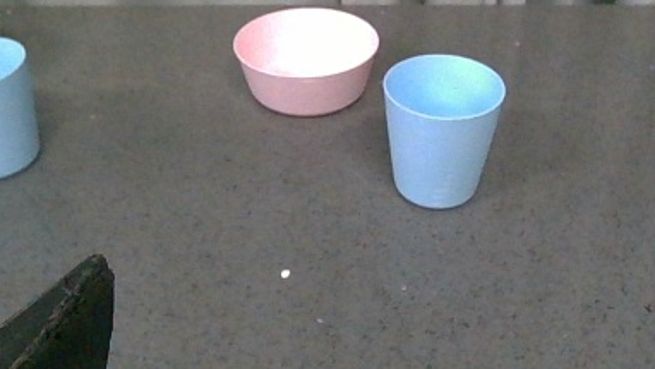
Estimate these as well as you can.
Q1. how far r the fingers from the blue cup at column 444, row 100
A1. 38.6 centimetres

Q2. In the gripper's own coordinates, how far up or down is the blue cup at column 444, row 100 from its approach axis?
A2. down by 15.9 centimetres

